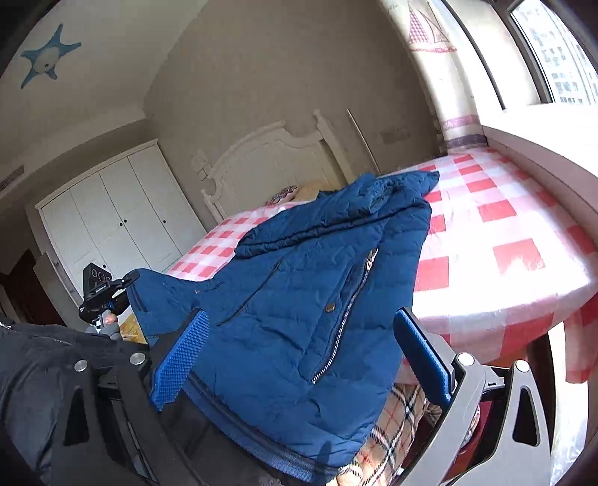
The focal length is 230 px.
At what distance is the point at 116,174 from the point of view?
1729 mm

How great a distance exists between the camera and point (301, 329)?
0.713ft

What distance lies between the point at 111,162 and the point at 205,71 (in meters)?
1.37

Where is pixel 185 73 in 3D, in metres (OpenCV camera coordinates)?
(-1.043, -1.576, 1.442)

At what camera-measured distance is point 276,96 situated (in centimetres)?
130.5

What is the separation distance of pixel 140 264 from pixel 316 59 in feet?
7.45

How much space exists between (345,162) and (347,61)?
0.65 meters

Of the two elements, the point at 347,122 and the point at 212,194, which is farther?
the point at 212,194

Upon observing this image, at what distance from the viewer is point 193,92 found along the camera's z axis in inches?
60.37

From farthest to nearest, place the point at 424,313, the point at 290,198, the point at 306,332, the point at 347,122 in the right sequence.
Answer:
1. the point at 290,198
2. the point at 347,122
3. the point at 306,332
4. the point at 424,313

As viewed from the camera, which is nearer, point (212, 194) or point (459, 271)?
point (459, 271)

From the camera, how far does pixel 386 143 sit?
1183 millimetres

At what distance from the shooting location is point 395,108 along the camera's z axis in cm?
103.7

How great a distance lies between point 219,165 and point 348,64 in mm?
1308

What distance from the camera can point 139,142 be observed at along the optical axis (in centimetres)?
202.3

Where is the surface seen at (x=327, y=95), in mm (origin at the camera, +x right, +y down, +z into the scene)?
(161, -917, 1167)

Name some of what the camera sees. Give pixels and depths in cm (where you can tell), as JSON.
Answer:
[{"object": "blue jacket", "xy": [317, 292], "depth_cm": 26.0}, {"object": "checked bed", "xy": [523, 232]}]

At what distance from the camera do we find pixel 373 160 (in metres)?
1.25
